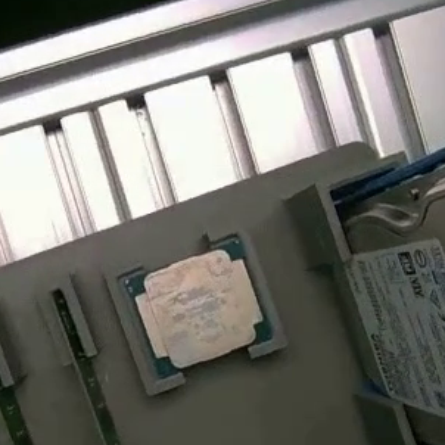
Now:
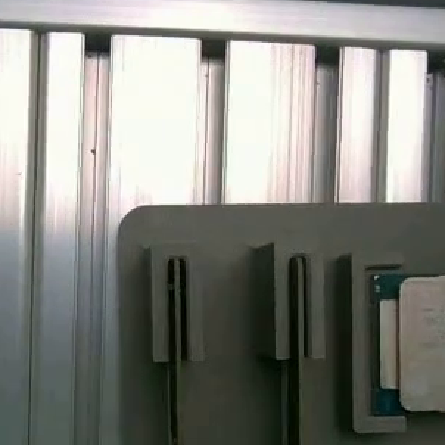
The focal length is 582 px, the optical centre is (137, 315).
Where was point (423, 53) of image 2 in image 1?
[123, 101]
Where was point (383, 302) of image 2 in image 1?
[137, 297]
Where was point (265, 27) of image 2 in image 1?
[0, 122]
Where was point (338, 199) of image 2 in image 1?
[95, 227]
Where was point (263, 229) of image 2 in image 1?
[37, 272]
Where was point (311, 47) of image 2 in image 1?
[38, 126]
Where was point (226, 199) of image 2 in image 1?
[13, 257]
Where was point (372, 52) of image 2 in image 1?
[85, 113]
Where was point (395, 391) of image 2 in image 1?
[167, 357]
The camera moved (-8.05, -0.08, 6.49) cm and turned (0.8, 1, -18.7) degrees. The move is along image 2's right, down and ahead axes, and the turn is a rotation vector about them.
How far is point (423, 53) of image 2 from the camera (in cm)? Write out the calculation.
Match in image 1: (123, 101)
Lens distortion: too large to triangulate
Estimated depth ≈ 20.1 cm
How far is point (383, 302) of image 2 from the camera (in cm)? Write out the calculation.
Match in image 1: (137, 297)
Lens distortion: small
Corrected for the turn = (137, 297) rotated by (-0.8, -1, 18.7) degrees = (131, 304)
Shift in x = 131 - 383 = -252 px
Pixels from centre = 131 - 137 = -6 px
Depth = (focal length * move right - pixels from centre * move ahead) / shift = (582 * (-8.05) - (-6) * 6.49) / (-252) = (-4685.1 - (-38.94)) / (-252) = -4646.16 / (-252) = 18.4 cm
